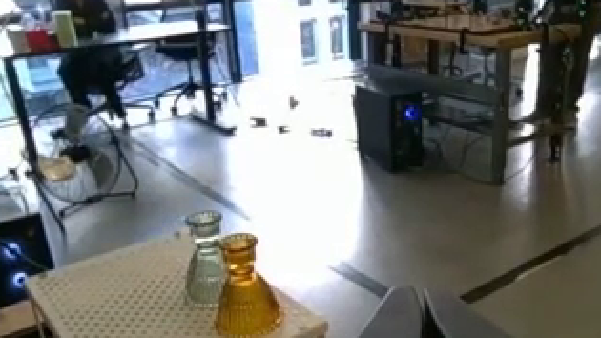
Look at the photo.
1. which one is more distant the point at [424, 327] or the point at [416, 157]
the point at [416, 157]
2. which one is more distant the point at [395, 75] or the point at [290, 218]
the point at [395, 75]
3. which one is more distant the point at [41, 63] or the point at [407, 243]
the point at [41, 63]
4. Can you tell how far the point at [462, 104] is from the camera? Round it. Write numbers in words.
three hundred seventy-two centimetres
